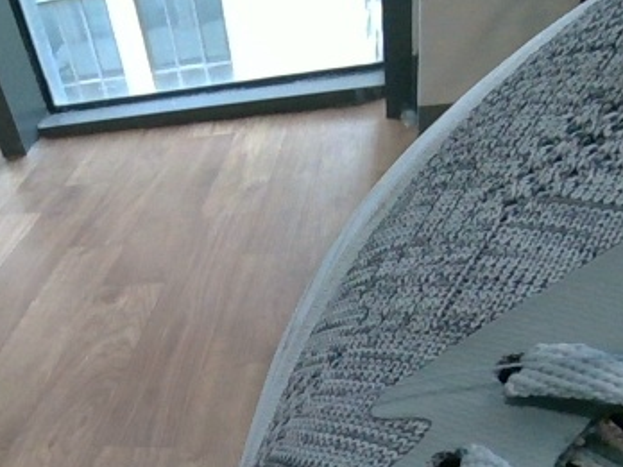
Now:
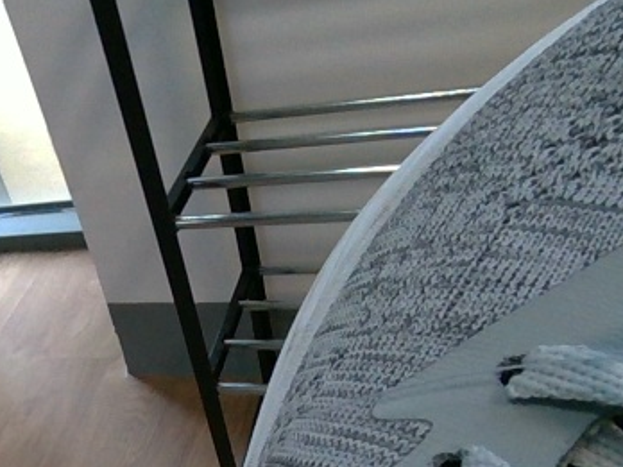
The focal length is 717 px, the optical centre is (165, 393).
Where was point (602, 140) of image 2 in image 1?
on the gripper
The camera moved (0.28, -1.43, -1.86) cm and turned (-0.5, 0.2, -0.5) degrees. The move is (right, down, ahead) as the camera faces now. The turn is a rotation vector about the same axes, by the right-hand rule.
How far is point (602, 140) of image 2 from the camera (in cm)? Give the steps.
Same point in image 1: it moves with the camera, so can't triangulate
Depth by eye ≈ 9.7 cm
